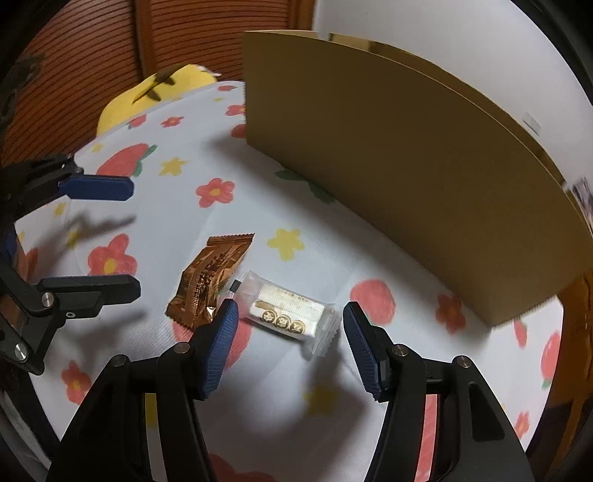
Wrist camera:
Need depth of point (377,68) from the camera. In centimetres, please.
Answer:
8.9
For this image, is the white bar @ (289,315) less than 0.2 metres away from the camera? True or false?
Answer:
True
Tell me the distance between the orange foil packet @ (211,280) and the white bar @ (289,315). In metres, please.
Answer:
0.047
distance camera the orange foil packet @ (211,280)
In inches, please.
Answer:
4.7
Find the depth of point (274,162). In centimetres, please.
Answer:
21.0
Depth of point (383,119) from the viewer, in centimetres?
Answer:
11.1
